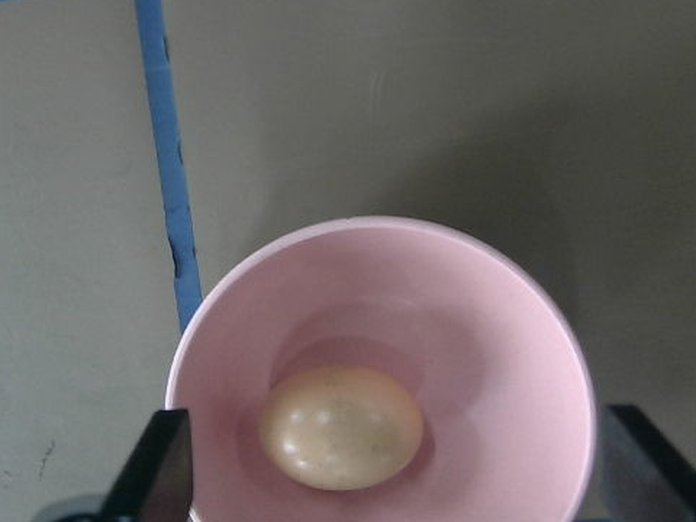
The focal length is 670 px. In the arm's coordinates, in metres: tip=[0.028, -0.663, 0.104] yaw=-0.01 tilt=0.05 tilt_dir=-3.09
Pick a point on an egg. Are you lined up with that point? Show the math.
Egg: at (340, 425)
Going straight down, the gripper lands at: (385, 306)
Error right in the picture ~ -0.017 m
Error up in the picture ~ -0.034 m
Picture right, in the arm's axes = (cos(yaw), sin(yaw)) = (cos(-0.01), sin(-0.01)) = (1.000, -0.010)
Picture up, in the arm's axes = (-sin(yaw), cos(yaw)) = (0.010, 1.000)
Move = error right * picture right + error up * picture up = -0.017 * (1.000, -0.010) + (-0.034) * (0.010, 1.000) = (-0.017, -0.034) m
Goal = tip + move = (0.028, -0.663) + (-0.017, -0.034) = (0.011, -0.697) m
Distance to move = sqrt((-0.017)**2 + (-0.034)**2) = 0.038 m
Lined up (within 0.02 m)? 0.038 >= 0.02, so no
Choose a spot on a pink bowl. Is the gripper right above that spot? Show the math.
Pink bowl: at (400, 296)
Going straight down, the gripper lands at: (385, 306)
Error right in the picture ~ 0.006 m
Error up in the picture ~ 0.004 m
Picture right, in the arm's axes = (cos(yaw), sin(yaw)) = (cos(-0.01), sin(-0.01)) = (1.000, -0.010)
Picture up, in the arm's axes = (-sin(yaw), cos(yaw)) = (0.010, 1.000)
Move = error right * picture right + error up * picture up = 0.006 * (1.000, -0.010) + 0.004 * (0.010, 1.000) = (0.006, 0.004) m
Goal = tip + move = (0.028, -0.663) + (0.006, 0.004) = (0.034, -0.659) m
Distance to move = sqrt(0.006**2 + 0.004**2) = 0.007 m
Lined up (within 0.02 m)? 0.007 < 0.02, so yes
